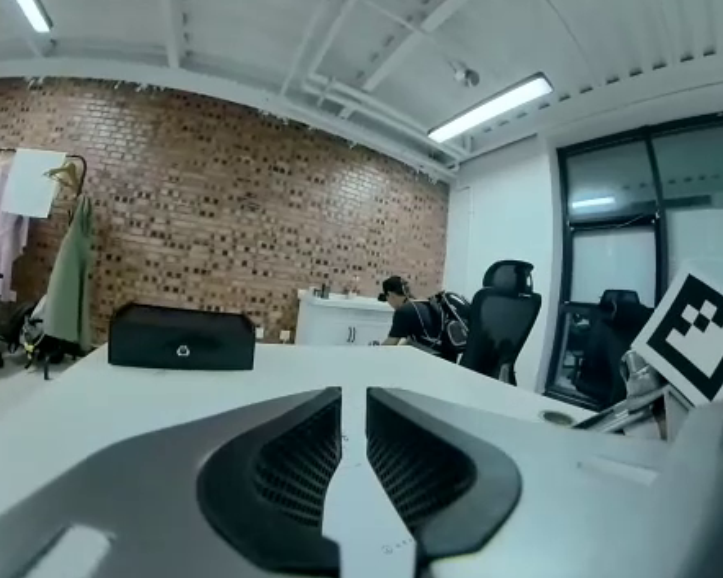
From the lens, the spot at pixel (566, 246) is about 2.01 metres away.
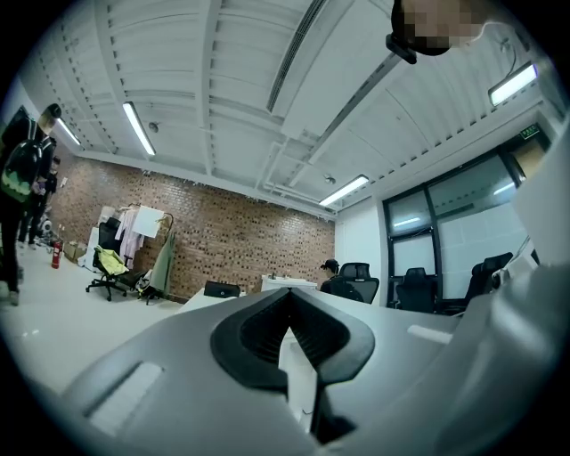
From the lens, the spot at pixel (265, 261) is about 2.69 metres away.
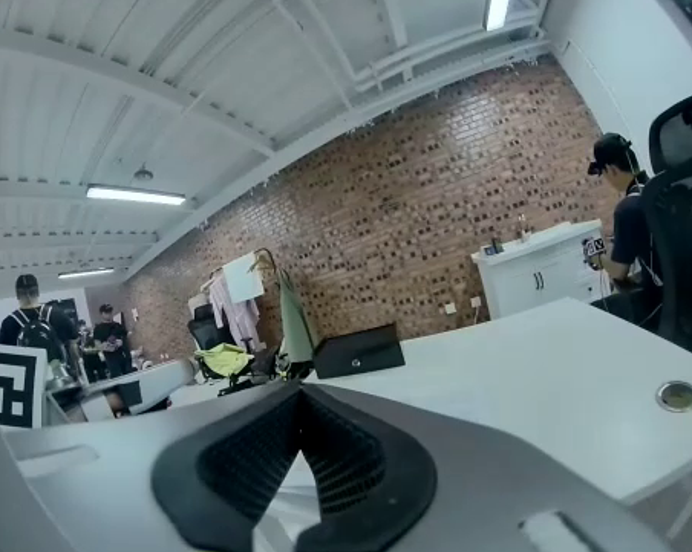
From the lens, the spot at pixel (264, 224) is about 2.68 metres away.
